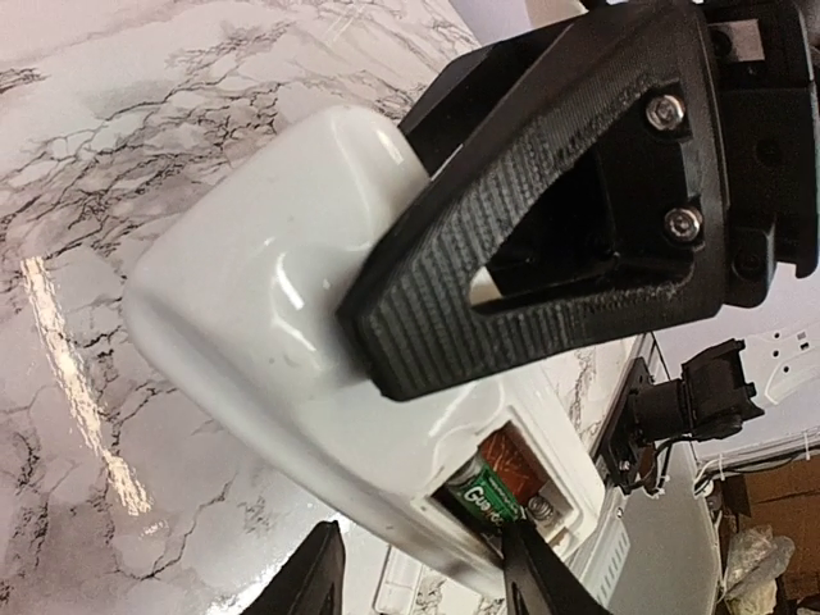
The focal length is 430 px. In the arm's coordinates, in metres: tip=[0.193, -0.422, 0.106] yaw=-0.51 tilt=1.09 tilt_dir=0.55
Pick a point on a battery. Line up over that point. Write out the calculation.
Battery: pixel (474, 486)
Spot straight below the gripper: (422, 541)
Gap right in the picture ≈ -0.005 m (measured in the arm's xy plane; from this camera angle, the point appears right of the landing spot)
Gap up in the picture ≈ 0.012 m
Picture right, in the arm's axes = (cos(yaw), sin(yaw)) = (cos(-0.51), sin(-0.51)) = (0.873, -0.488)
Picture up, in the arm's axes = (-sin(yaw), cos(yaw)) = (0.488, 0.873)
Move = gap right * picture right + gap up * picture up = -0.005 * (0.873, -0.488) + 0.012 * (0.488, 0.873) = (0.001, 0.013) m
Goal = tip + move = (0.193, -0.422) + (0.001, 0.013) = (0.194, -0.409) m
Distance to move = sqrt(0.001^2 + 0.013^2) = 0.013 m
Lined up before the move (within 0.02 m)? 0.013 < 0.02, so yes
